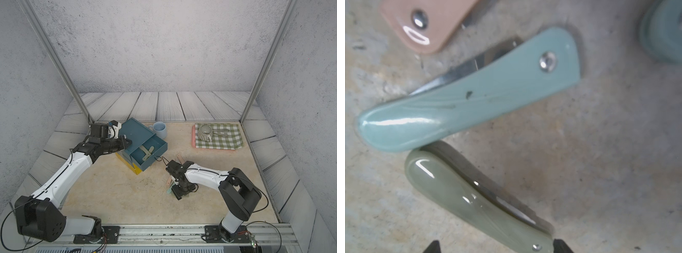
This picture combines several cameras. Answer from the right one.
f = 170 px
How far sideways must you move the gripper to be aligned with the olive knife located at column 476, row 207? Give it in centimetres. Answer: Best guess: 1.3 cm left.
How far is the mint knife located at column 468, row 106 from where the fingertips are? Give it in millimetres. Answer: Around 70 mm, I'd say.
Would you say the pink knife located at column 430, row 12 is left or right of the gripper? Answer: Going by the photo, left.
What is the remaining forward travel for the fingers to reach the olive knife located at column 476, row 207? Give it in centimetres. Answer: 0.7 cm.
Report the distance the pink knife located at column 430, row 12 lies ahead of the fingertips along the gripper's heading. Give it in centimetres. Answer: About 1.0 cm.
